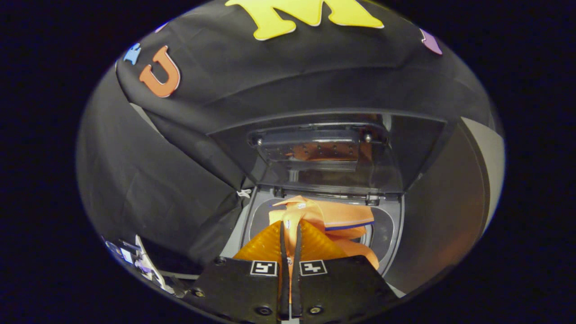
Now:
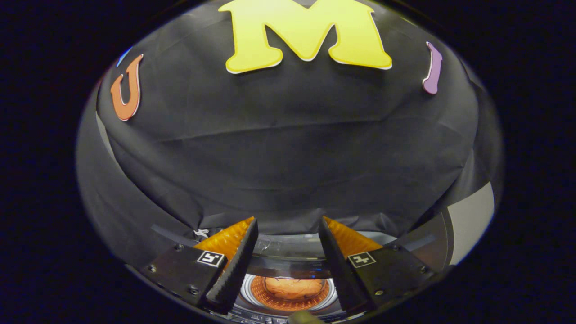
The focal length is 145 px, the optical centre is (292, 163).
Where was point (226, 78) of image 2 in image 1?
[256, 45]
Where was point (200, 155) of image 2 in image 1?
[242, 108]
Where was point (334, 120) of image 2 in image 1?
[352, 66]
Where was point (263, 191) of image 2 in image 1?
hidden
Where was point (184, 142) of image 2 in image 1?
[226, 99]
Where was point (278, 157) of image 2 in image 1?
[312, 100]
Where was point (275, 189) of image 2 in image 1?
hidden
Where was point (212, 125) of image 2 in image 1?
[251, 80]
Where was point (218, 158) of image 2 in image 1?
[259, 108]
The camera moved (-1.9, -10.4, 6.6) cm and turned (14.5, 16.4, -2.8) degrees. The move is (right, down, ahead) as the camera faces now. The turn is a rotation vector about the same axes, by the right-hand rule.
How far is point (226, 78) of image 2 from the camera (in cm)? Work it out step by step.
Same point in image 1: (256, 45)
Lens distortion: too large to triangulate
Estimated depth ≈ 25.2 cm
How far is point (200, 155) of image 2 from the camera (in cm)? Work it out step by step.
Same point in image 1: (242, 108)
Lens distortion: too large to triangulate
Estimated depth ≈ 42.5 cm
